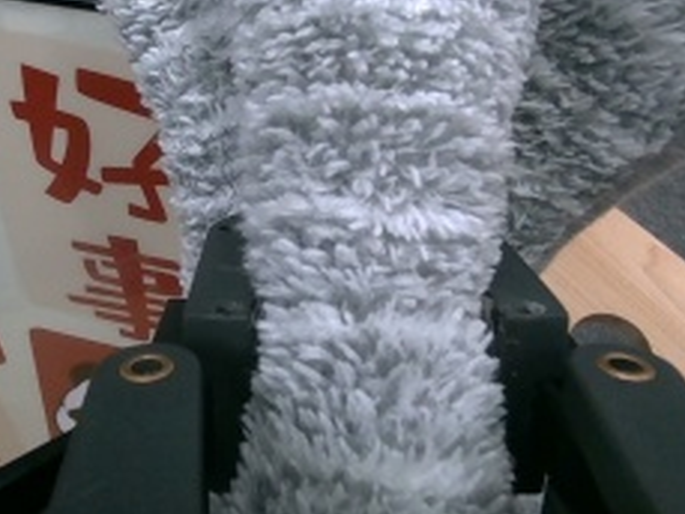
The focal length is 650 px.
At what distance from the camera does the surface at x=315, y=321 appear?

3.0 inches

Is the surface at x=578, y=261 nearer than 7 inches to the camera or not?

no

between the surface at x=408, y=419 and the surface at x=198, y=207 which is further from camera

the surface at x=198, y=207

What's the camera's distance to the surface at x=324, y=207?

3.0 inches

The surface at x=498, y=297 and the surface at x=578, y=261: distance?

14.6 inches

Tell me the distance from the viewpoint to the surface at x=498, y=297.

3.2 inches

